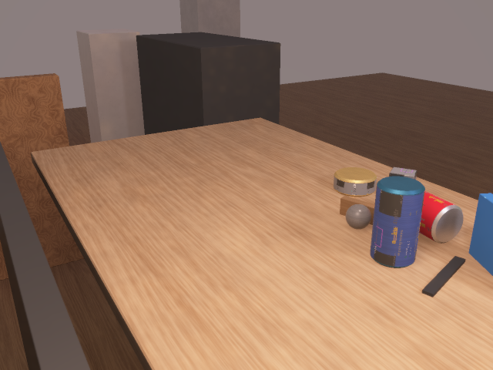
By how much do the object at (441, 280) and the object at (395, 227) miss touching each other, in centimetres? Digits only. 3.9
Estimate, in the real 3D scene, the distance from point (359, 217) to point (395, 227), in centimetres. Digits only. 12.1
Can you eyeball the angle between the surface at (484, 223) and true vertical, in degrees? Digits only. 0
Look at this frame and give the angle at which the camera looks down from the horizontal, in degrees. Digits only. 22
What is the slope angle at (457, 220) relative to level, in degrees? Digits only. 90
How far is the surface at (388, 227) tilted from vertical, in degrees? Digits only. 0
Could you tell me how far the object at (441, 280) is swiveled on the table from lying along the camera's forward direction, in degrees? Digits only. 42
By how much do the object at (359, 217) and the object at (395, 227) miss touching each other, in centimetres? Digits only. 5.2
